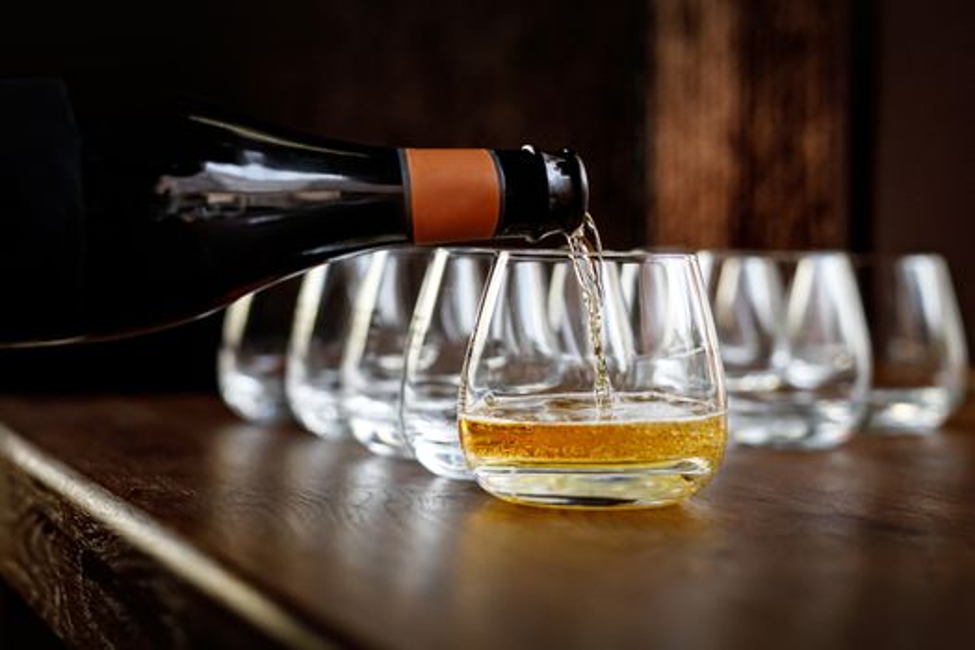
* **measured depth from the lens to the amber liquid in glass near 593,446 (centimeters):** 76
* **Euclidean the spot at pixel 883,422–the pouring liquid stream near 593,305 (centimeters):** 32
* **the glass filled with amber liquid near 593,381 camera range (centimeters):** 79
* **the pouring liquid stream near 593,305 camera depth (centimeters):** 80
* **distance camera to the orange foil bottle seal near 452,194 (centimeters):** 80
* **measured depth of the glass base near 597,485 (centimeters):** 77
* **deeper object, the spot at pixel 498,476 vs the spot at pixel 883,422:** spot at pixel 883,422
